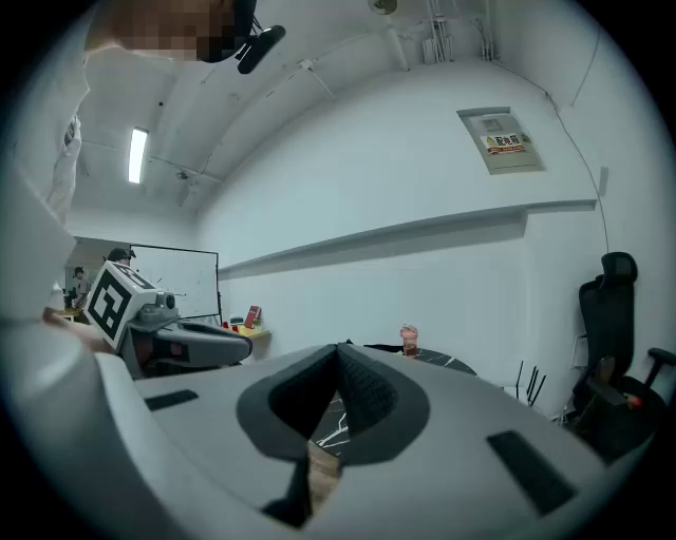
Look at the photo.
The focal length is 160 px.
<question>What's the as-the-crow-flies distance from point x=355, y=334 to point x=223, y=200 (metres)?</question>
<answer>2.584 metres</answer>
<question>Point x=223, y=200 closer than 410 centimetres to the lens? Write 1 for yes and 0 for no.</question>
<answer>1</answer>
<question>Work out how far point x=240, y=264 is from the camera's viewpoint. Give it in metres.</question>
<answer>1.667 metres</answer>
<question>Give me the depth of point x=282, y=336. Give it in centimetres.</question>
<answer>142.9 centimetres</answer>
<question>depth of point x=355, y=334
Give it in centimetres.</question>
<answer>107.6 centimetres</answer>
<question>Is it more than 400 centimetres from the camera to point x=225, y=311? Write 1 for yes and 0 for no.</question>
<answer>0</answer>
